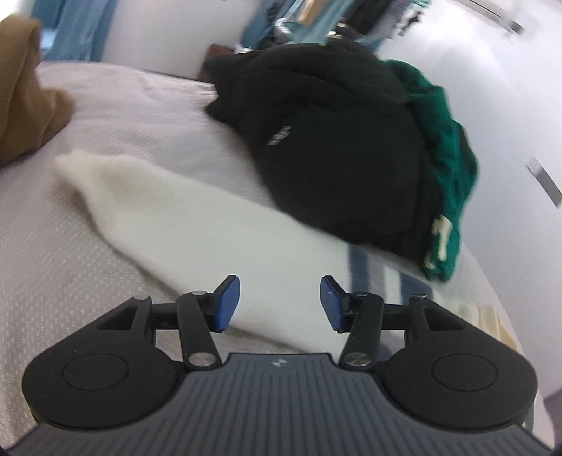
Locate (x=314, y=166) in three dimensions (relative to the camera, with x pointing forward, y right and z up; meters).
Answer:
(0.273, 0.029, 0.056)

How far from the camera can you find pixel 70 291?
0.406 ft

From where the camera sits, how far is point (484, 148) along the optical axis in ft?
3.899

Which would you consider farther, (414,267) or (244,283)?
(414,267)

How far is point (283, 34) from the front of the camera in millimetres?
1228

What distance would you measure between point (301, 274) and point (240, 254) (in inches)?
2.34

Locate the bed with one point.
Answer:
[52,263]

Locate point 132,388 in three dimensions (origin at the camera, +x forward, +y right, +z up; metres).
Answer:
(0.040, -0.034, -0.037)

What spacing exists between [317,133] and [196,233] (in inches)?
6.30

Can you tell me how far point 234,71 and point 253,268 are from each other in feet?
0.912

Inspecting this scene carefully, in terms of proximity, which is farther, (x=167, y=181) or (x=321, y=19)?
(x=321, y=19)

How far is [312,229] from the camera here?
0.917 ft

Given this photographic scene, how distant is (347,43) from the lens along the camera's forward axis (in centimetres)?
27.7

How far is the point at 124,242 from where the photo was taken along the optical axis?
170 millimetres

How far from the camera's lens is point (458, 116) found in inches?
50.16

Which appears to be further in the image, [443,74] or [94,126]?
[443,74]

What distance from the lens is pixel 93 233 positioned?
0.161 m

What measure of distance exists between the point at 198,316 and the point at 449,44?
1979 mm
